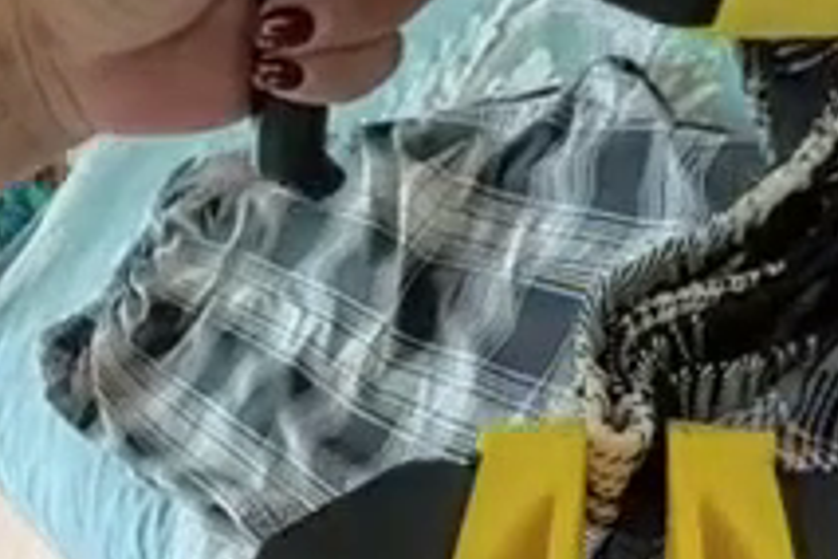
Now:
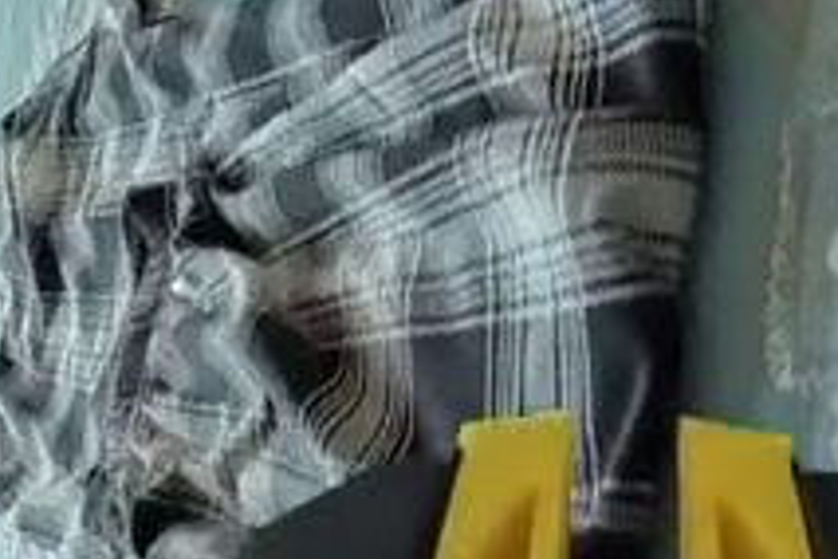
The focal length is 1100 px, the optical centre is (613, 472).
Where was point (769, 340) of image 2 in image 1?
out of view
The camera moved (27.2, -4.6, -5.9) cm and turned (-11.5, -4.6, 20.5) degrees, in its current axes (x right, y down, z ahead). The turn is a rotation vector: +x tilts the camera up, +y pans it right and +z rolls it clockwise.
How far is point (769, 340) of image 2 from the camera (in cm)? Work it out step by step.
Match in image 1: out of view, so can't triangulate
Depth by eye ≈ 28.9 cm
